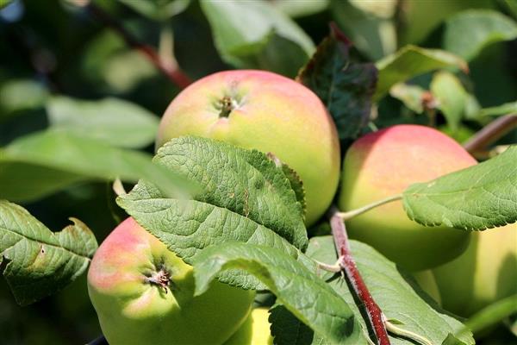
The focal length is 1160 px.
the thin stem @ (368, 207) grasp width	0.2cm
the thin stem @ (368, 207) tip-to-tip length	2.6cm
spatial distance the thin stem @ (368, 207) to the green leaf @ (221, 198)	7.7cm
